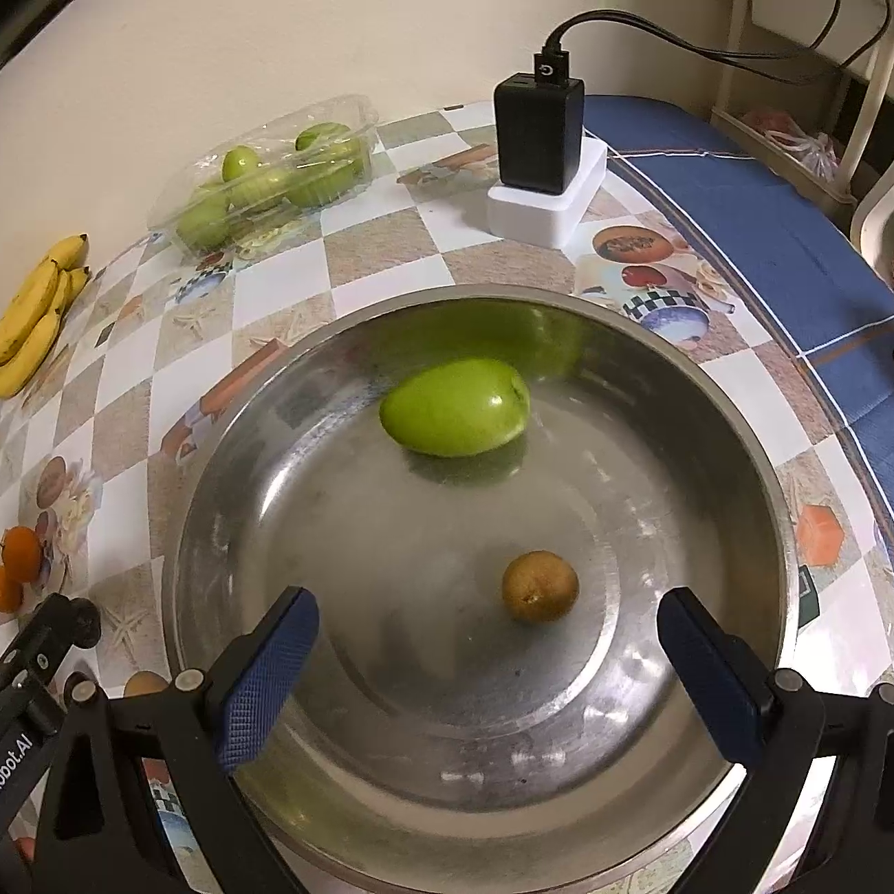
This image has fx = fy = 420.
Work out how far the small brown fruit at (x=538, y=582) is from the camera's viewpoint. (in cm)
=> 13.0
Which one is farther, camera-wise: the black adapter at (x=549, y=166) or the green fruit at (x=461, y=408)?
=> black adapter
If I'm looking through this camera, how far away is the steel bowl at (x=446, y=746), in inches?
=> 5.2
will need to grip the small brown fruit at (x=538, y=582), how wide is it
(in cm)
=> 2.5
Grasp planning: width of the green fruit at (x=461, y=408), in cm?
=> 3.5
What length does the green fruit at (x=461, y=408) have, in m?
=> 0.055
